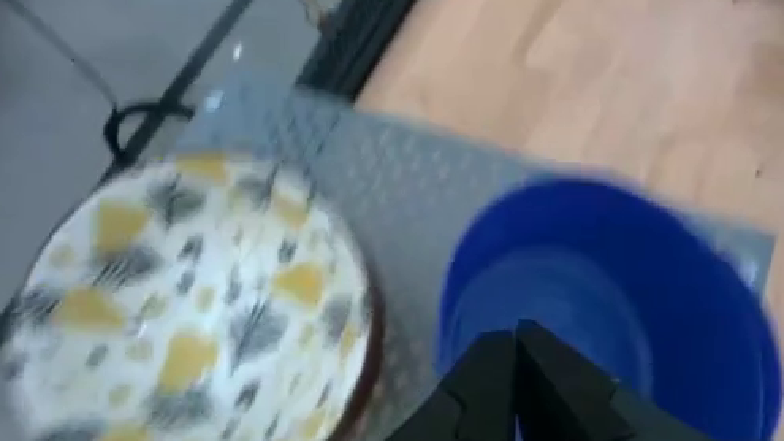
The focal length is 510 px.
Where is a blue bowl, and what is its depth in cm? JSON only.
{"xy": [578, 259], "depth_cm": 21.6}
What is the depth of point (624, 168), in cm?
40.3
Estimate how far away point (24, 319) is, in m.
0.18
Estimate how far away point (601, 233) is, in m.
0.21
